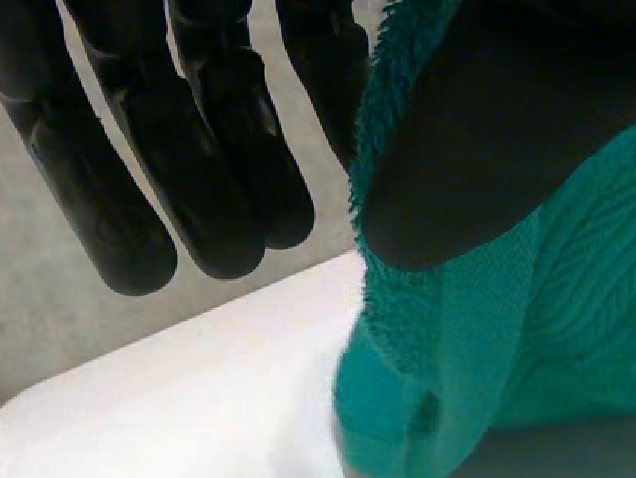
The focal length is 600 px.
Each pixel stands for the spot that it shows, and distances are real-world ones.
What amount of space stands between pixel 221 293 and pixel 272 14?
0.31 meters

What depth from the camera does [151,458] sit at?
418mm

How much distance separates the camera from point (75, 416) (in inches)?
21.07

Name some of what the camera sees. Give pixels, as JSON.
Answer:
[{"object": "green towel", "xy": [600, 312]}]

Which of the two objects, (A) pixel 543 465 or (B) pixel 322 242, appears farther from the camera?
(B) pixel 322 242

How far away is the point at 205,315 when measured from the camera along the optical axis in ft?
2.21

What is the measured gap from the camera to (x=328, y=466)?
346mm

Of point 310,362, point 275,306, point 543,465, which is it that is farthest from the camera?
point 275,306

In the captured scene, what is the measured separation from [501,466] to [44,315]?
523 mm

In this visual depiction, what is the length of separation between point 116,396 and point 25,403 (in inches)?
5.40

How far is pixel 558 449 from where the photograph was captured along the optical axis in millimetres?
295

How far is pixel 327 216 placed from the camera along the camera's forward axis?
0.70 meters

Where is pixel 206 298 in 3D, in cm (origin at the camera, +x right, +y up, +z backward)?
(-12.8, -6.9, -68.1)

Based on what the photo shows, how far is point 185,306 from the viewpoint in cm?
67.7

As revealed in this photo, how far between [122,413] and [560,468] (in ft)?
1.20

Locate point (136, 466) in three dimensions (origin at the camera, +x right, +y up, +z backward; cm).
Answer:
(-13.1, -16.4, -41.6)

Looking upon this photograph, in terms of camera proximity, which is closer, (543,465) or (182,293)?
(543,465)

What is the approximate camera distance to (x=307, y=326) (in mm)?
552
